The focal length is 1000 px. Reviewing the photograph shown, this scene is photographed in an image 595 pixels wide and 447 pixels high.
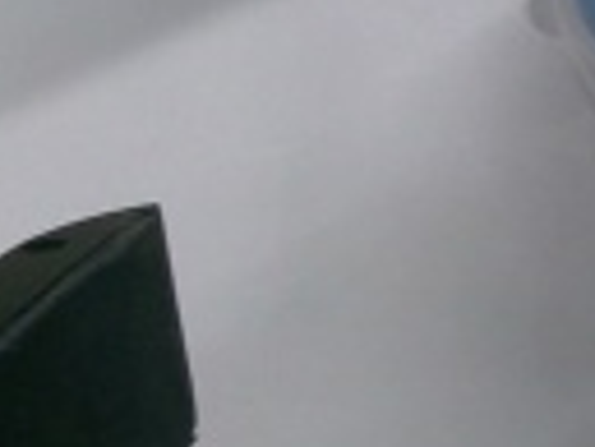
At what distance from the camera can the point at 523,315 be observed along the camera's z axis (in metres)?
0.156

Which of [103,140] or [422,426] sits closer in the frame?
[422,426]

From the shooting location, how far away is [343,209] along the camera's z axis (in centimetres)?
17.8

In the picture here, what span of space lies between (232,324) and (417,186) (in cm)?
3.9

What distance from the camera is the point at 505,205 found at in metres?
0.169

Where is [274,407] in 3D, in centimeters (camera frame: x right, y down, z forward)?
(-0.3, 2.9, 16.0)

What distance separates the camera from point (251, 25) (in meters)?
0.211

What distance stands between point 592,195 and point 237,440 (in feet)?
0.228

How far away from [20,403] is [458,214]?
0.104 m

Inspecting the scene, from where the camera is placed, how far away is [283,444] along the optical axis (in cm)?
15.6

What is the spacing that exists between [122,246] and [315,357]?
0.076 m

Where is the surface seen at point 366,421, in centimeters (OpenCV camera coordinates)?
(1.1, 3.0, 15.3)

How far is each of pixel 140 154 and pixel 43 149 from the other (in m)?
0.019

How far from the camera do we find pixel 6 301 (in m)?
0.083

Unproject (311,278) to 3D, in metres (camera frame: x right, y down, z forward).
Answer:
(0.003, 0.009, 0.172)

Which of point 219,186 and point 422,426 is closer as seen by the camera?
point 422,426

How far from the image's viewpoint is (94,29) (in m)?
0.222

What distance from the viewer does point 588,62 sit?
10.5 cm

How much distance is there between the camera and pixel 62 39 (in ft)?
0.731

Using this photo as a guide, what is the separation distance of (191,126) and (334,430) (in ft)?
0.233
